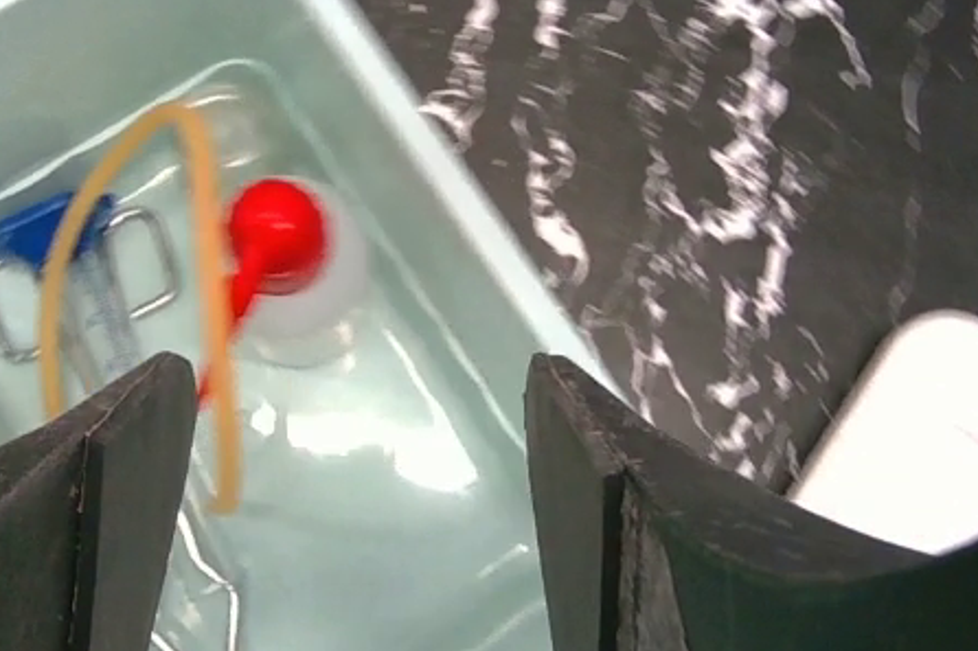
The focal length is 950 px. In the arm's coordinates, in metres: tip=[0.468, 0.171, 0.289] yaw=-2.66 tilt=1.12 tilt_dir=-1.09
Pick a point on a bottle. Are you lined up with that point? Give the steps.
Bottle: pixel (310, 307)
Where the gripper would land if lowered vertically: (368, 455)
Error right in the image ~ -0.017 m
Error up in the image ~ 0.039 m
Image right, in the arm's axes = (cos(yaw), sin(yaw)) = (cos(-2.66), sin(-2.66)) = (-0.886, -0.463)
Image up, in the arm's axes = (-sin(yaw), cos(yaw)) = (0.463, -0.886)
Move = error right * image right + error up * image up = -0.017 * (-0.886, -0.463) + 0.039 * (0.463, -0.886) = (0.033, -0.027) m
Goal = tip + move = (0.468, 0.171) + (0.033, -0.027) = (0.501, 0.144) m
Length of the move = sqrt(0.033**2 + (-0.027)**2) = 0.043 m
Lined up (within 0.02 m)? 0.043 >= 0.02, so no
